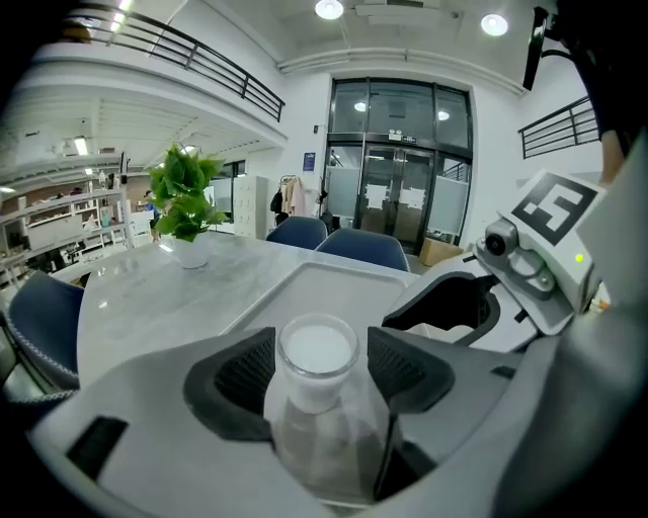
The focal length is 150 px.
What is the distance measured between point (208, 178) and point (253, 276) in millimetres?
266

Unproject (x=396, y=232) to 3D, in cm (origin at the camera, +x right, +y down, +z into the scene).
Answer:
(172.3, -54.3, 343.0)

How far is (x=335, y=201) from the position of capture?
3.714 metres

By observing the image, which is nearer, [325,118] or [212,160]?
[212,160]

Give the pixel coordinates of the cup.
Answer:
[319, 348]

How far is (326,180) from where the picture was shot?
360.6 cm

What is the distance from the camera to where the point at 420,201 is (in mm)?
3058

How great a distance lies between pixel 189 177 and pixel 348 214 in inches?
144.32

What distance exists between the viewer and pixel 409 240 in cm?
337.1

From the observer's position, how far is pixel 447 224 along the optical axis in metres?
2.990

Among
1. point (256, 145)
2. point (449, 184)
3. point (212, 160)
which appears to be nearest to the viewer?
point (212, 160)

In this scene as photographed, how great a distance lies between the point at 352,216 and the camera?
3.681 m

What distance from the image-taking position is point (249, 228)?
12.707 feet

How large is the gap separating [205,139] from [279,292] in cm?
490.0

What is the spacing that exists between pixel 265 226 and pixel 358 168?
289.0 cm

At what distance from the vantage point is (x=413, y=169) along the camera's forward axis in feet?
9.551

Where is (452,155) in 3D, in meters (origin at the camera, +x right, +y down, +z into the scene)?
(2.909, -2.272, 2.496)

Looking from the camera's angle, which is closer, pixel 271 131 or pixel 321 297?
pixel 321 297
